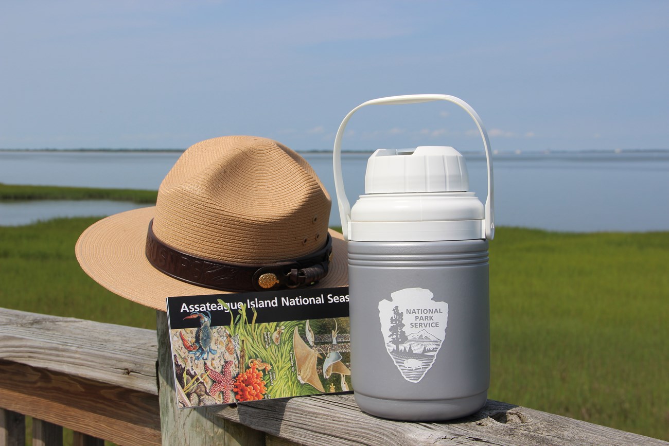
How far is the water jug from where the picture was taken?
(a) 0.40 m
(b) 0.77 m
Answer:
b
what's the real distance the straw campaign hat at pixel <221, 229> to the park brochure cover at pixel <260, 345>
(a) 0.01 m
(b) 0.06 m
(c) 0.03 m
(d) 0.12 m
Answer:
d
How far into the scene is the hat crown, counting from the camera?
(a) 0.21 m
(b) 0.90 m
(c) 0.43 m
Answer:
b
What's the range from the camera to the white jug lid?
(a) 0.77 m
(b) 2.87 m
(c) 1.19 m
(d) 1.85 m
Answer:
a
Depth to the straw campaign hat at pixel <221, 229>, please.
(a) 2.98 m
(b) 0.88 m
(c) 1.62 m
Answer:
b
